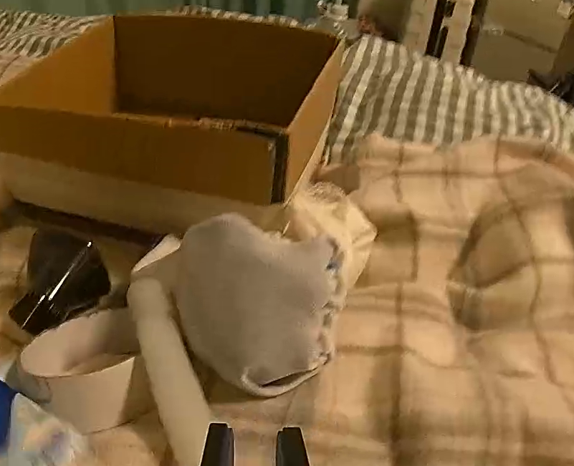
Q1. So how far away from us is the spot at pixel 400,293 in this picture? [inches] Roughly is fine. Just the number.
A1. 10

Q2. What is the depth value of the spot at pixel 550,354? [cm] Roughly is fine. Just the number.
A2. 20

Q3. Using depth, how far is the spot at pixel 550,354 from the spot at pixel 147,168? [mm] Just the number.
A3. 249

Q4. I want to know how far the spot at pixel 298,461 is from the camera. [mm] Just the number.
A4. 93

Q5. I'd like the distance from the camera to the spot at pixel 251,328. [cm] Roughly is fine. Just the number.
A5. 18

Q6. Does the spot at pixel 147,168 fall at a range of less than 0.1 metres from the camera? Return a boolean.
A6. False

